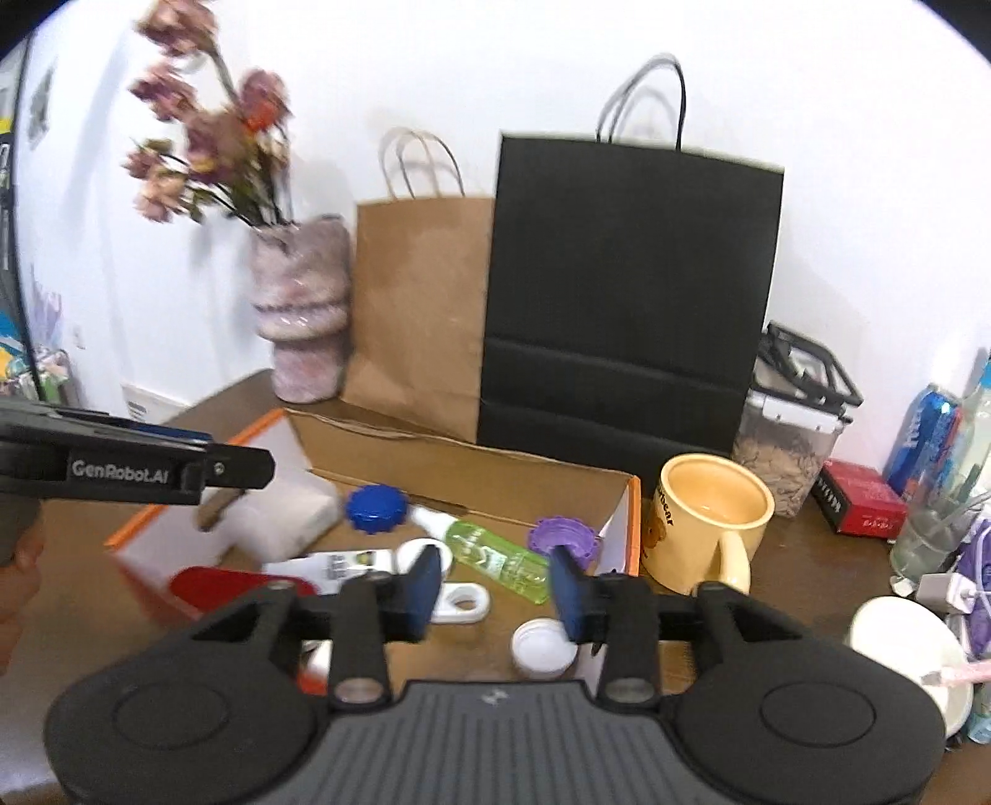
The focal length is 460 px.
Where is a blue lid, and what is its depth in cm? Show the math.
Pixel: (375, 509)
Opposite edges: (344, 509), (408, 509)
Size in pixels = 408 - 344 = 64 px
True size ≈ 5.5 cm
Depth = focal length · true size / size in pixels = 460 · 5.5 / 64 = 39.5 cm
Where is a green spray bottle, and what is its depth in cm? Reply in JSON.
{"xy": [490, 552], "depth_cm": 32.3}
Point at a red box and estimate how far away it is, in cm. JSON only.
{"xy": [861, 505], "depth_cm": 36.2}
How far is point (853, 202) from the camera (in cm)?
32.1
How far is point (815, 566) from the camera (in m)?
0.349
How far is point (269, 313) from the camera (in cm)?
51.0
